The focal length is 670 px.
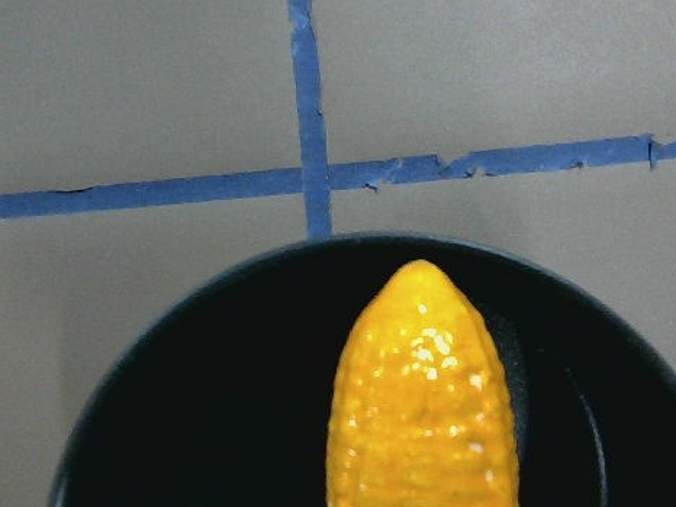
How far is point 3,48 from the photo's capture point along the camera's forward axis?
0.274 m

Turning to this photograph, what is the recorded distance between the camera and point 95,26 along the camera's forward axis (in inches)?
10.64

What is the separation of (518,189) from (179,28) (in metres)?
0.147

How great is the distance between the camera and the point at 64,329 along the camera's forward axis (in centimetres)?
26.7

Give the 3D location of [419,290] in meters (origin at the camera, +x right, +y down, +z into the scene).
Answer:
(0.018, 0.008, 0.144)

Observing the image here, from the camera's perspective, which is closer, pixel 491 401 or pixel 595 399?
pixel 491 401

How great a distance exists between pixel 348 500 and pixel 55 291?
17.5 cm

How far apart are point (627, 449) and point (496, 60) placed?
5.86 inches

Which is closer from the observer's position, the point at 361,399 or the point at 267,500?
the point at 361,399

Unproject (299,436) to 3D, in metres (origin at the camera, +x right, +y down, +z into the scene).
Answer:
(-0.014, 0.068, 0.250)

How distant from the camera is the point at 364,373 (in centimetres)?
14.1

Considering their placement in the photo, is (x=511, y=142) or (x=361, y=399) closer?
(x=361, y=399)

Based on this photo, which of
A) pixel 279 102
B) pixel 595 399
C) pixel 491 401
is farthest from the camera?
pixel 279 102

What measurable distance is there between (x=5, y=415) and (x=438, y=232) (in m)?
0.184

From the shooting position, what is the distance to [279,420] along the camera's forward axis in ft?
0.822

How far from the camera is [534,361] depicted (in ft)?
0.801

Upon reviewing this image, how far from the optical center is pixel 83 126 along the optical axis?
269mm

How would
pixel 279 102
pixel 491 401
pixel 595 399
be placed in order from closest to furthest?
pixel 491 401 < pixel 595 399 < pixel 279 102

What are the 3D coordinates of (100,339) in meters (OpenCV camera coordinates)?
(-0.092, 0.034, 0.265)

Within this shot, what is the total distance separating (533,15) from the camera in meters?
0.251

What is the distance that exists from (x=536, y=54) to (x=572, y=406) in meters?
0.132

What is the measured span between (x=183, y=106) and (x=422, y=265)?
0.152m

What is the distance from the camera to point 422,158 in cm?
25.4
